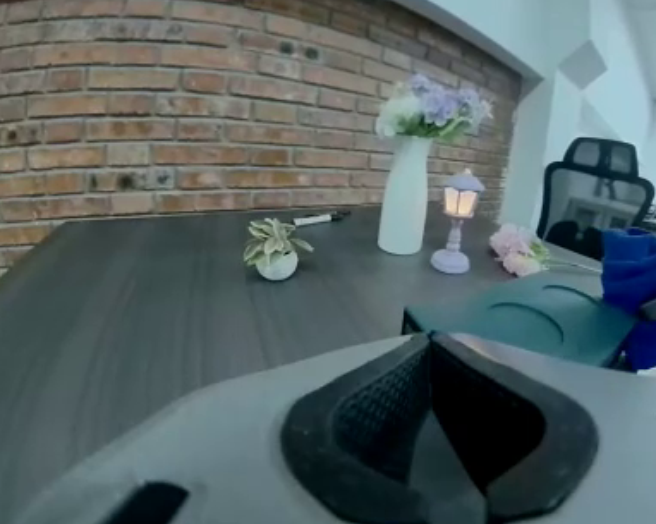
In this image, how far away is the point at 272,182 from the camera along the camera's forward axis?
2.369 ft

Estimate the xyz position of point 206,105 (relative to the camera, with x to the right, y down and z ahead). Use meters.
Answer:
(-0.322, -0.359, 0.582)

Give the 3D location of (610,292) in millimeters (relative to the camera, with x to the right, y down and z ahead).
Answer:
(308, 57, 186)

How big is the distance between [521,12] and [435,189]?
0.87 meters

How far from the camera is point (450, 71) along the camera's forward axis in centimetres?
72.1

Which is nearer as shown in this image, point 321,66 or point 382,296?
point 382,296

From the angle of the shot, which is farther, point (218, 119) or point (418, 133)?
point (218, 119)

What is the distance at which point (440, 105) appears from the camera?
0.35m

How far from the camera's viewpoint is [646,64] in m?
0.97

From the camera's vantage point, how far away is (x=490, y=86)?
799 millimetres

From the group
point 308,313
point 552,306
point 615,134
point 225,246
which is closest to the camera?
point 552,306

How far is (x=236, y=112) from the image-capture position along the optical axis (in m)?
0.61

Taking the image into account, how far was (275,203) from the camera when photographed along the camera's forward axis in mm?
750

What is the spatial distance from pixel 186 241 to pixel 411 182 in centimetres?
45.8

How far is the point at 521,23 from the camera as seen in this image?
21.90 inches

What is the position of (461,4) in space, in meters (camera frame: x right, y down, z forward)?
(0.351, -0.798, 0.483)

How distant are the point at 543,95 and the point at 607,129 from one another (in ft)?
4.18

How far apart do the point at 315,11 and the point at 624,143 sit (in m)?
1.29

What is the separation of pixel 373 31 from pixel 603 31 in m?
1.24

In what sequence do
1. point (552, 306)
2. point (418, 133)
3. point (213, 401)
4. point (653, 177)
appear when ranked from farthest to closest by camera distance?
1. point (653, 177)
2. point (418, 133)
3. point (552, 306)
4. point (213, 401)

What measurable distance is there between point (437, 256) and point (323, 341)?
273 millimetres

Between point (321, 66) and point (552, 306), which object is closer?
point (552, 306)

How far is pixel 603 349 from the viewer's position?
0.481 ft
